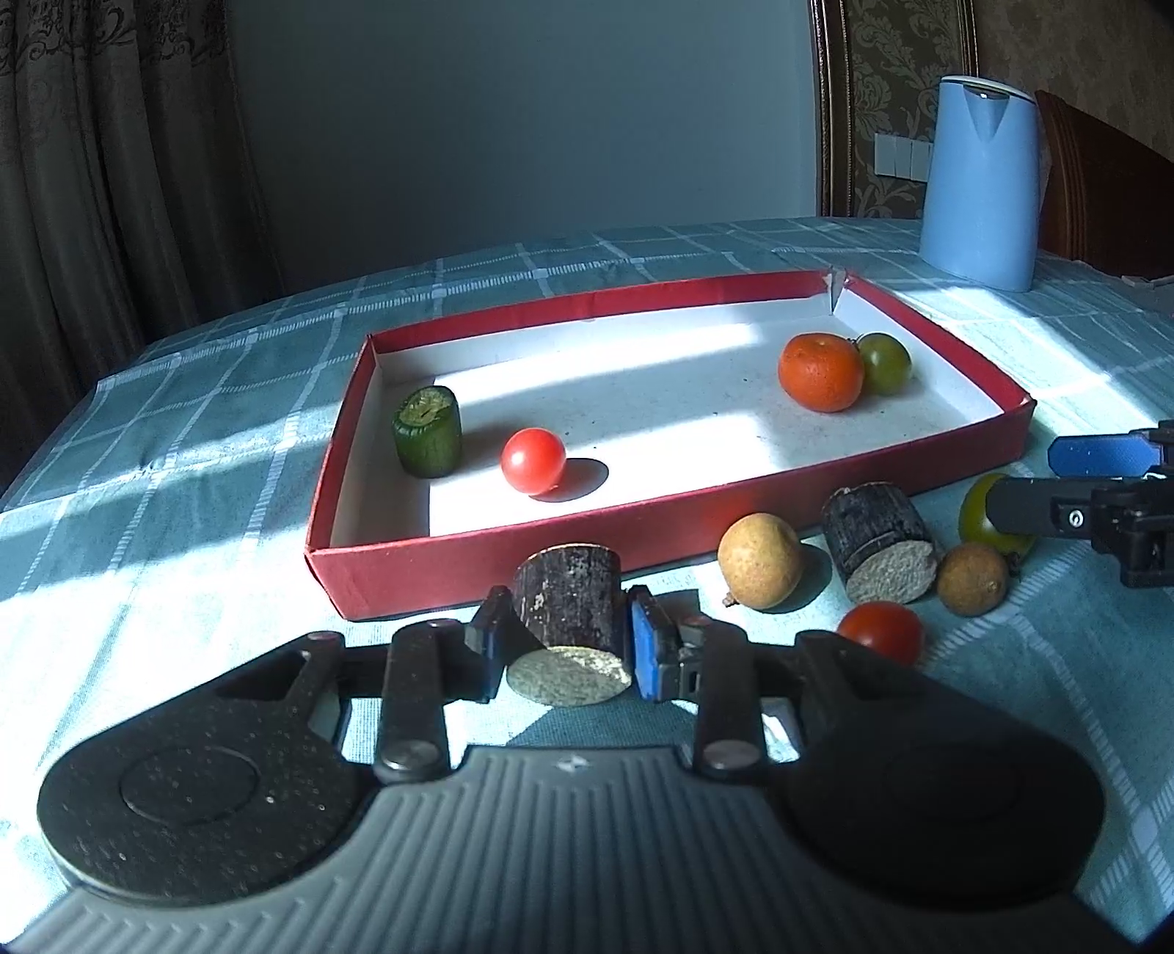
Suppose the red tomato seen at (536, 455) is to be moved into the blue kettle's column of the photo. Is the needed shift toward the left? no
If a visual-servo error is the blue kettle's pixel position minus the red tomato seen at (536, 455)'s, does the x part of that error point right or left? right
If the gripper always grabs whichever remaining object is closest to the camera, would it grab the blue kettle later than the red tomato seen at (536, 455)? yes
